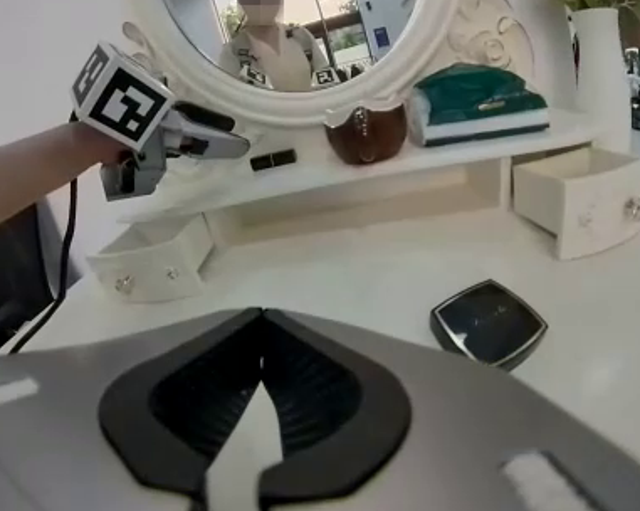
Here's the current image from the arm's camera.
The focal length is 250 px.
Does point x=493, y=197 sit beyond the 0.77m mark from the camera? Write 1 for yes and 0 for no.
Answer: 0
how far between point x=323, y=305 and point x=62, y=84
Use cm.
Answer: 73.8cm
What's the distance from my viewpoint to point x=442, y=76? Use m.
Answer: 0.265m
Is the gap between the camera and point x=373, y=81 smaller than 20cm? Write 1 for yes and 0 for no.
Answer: 0
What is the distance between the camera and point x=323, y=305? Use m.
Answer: 0.254m
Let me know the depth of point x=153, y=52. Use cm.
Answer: 26.9cm
